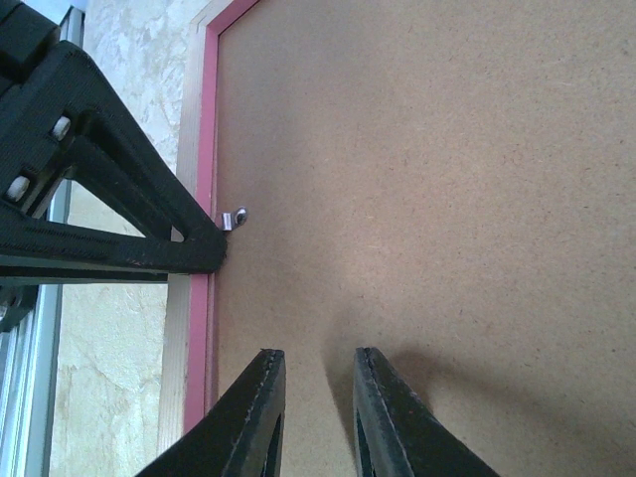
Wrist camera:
Input: Is the camera closer to the point at (123,117) than to the point at (85,396)?
a. No
b. Yes
Output: b. Yes
Input: Guess how far the point at (416,74) is from the lens.
a. 6.9 inches
b. 9.8 inches
c. 4.9 inches
d. 3.4 inches
Output: c. 4.9 inches
Input: How far is the point at (316,352) from the point at (407,179)?
a. 2.3 inches
b. 1.1 inches
c. 4.9 inches
Output: a. 2.3 inches
Input: When you look at this picture and think about how far things are from the camera, which would you say is nearer, the point at (407,179) or the point at (123,192)?
a. the point at (407,179)
b. the point at (123,192)
Output: a. the point at (407,179)
Input: Checking: how far is the point at (316,352) from my camera right now?
a. 4.6 inches
b. 6.5 inches
Output: a. 4.6 inches
Input: In three-dimensional space, how far apart are the point at (416,74) and the point at (123,117)?
a. 3.7 inches
b. 0.9 inches
c. 1.9 inches
d. 7.3 inches
Output: a. 3.7 inches
Input: depth from camera for the point at (350,159)
a. 2.5 inches
b. 1.2 inches
c. 5.1 inches
d. 10.5 inches
Output: c. 5.1 inches
Input: How far would I have to move to get from the point at (85,396) to the point at (350,159) in a straight line?
a. 35.3 inches
b. 7.4 inches
c. 77.0 inches
d. 16.2 inches
Output: b. 7.4 inches
